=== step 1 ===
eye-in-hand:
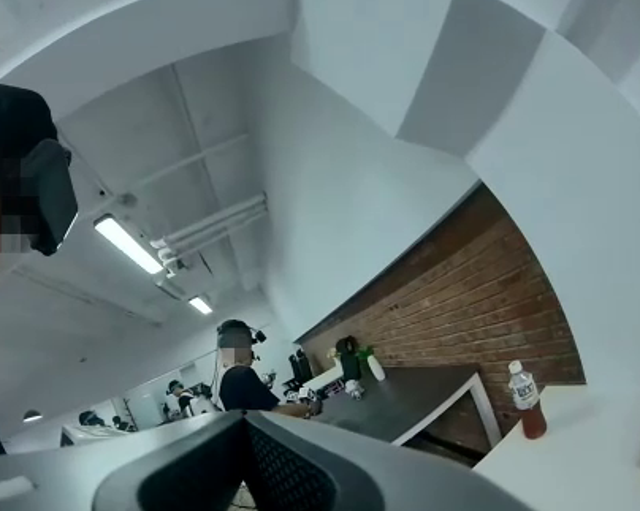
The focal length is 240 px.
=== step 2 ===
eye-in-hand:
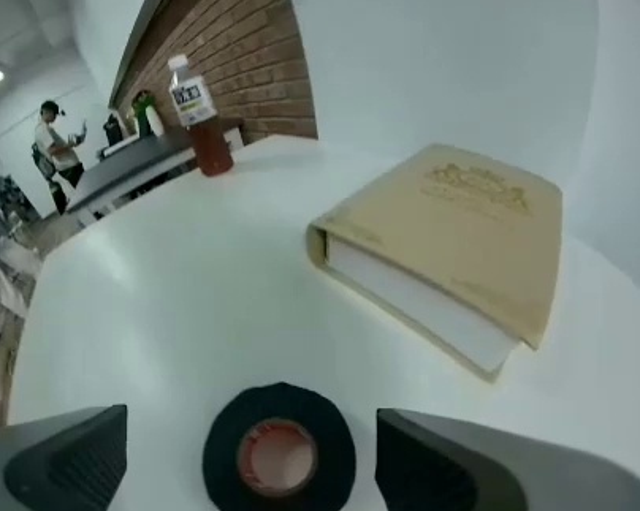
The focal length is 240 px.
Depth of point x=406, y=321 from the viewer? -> Around 18.6 centimetres.
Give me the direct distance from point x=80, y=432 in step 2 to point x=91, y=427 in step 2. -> Around 0.4 centimetres.
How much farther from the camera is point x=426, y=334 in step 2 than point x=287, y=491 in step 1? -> 11.6 centimetres.
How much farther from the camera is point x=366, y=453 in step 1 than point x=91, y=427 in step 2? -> 3.2 centimetres.
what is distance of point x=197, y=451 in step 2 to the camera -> Around 11.0 centimetres.
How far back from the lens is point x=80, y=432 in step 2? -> Around 2.9 centimetres.
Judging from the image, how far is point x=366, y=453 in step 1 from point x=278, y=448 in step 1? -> Around 3.1 centimetres.
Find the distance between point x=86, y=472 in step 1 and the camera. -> Around 2.6 centimetres.
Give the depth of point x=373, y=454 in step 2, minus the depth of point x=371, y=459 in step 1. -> 5.3 centimetres.
